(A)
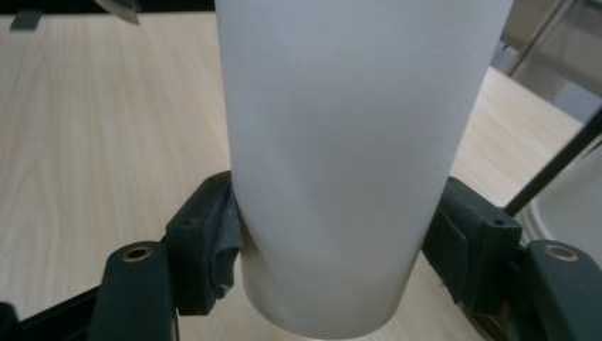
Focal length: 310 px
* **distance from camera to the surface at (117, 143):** 22.6 centimetres
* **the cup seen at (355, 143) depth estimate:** 5.7 centimetres
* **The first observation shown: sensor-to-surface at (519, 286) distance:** 6.4 centimetres
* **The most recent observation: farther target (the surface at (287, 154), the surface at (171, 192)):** the surface at (171, 192)
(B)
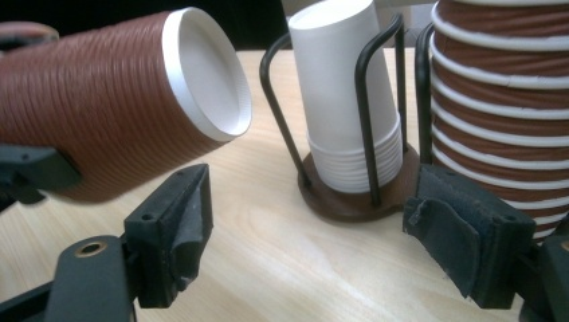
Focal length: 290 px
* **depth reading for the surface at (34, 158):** 12.5 centimetres
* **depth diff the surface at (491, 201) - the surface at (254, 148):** -29.0 centimetres
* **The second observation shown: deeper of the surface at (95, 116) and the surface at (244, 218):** the surface at (244, 218)
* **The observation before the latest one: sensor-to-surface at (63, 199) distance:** 18.8 centimetres
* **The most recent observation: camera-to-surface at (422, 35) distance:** 15.1 centimetres
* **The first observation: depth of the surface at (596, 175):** 13.9 centimetres
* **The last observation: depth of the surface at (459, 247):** 7.0 centimetres
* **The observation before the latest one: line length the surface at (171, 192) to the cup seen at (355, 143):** 17.8 centimetres
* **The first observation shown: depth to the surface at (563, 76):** 131.5 centimetres
